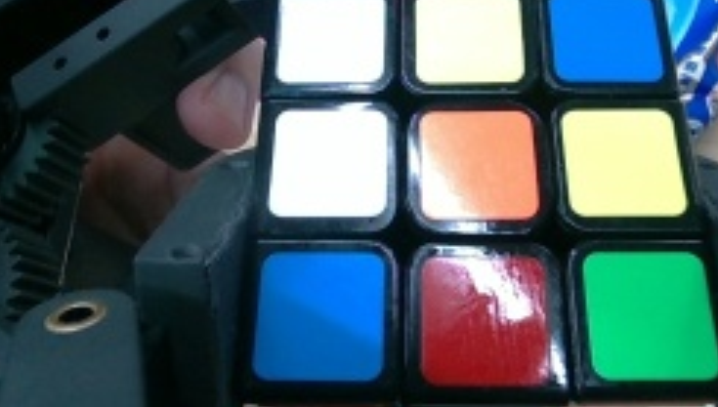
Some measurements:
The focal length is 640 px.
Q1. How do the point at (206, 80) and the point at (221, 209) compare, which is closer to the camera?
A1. The point at (221, 209) is closest.

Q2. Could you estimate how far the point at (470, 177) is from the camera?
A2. I'd estimate 8.4 cm.

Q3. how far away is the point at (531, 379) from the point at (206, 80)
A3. That's roughly 8.5 cm.

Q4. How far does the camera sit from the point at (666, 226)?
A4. Roughly 8.0 cm.

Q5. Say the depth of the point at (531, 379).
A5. It's 7.6 cm away.

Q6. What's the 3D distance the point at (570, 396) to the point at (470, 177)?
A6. I get 2.9 cm.

